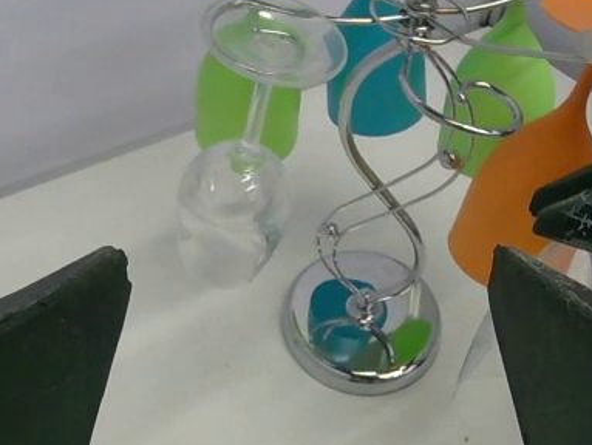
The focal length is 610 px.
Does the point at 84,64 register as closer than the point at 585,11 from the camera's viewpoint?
No

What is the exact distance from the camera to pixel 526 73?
15.94 inches

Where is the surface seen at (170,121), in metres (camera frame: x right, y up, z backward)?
(-0.159, 0.129, -0.769)

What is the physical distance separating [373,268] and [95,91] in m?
0.368

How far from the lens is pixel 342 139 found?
41.8 cm

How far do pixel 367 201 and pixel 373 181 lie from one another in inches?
9.56

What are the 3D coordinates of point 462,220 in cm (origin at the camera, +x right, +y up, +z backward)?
(10.8, 0.2, -39.0)

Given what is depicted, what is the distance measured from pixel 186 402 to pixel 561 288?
0.450 metres

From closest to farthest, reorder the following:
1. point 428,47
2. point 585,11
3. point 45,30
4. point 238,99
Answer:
point 585,11 → point 428,47 → point 238,99 → point 45,30

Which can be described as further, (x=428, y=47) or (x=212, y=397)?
(x=212, y=397)

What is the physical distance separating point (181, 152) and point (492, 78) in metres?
0.415

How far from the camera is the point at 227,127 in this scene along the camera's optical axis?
1.419ft

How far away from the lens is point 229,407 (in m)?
0.515

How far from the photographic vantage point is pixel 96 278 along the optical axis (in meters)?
0.129

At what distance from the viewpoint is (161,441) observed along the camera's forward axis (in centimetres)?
49.4

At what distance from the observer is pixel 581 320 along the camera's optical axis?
3.84 inches

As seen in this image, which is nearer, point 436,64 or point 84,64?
point 436,64

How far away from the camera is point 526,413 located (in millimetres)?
125

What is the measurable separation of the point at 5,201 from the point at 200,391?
31.9 centimetres

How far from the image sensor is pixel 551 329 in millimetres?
111

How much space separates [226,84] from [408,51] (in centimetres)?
12.9

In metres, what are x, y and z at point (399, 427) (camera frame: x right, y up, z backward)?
(0.086, -0.169, -0.508)

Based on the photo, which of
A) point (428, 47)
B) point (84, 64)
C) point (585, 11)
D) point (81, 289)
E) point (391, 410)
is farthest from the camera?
point (84, 64)
